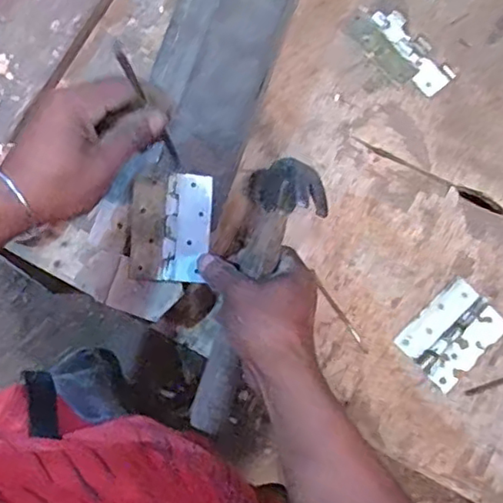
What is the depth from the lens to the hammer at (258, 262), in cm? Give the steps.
Edge pixels: (289, 156), (215, 435)
Real size parallel to the image plane ≈ 23.5 cm
Size in pixels = √((289 - 215)² + (435 - 156)²) = 289 px
Focal length ≈ 600 px
Depth = focal length × real size / size in pixels = 600 × 23.5 / 289 = 48.8 cm
